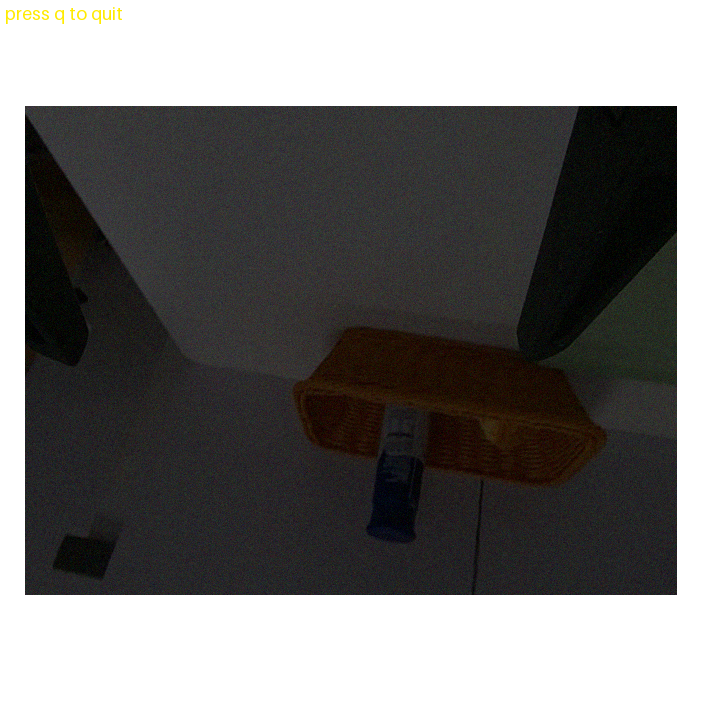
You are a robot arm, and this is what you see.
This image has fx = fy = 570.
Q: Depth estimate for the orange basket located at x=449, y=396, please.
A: 516 millimetres
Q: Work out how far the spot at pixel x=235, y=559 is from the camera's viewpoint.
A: 646 millimetres
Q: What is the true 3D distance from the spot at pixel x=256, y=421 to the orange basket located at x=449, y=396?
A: 297 millimetres
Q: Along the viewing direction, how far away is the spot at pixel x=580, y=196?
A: 91 millimetres
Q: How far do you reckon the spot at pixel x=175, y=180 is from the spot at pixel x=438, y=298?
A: 239 millimetres
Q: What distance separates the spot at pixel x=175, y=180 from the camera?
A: 424 millimetres
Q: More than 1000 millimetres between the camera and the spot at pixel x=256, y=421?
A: nope
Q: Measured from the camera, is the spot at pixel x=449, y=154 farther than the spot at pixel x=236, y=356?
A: nope
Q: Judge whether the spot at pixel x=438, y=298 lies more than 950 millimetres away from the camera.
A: nope
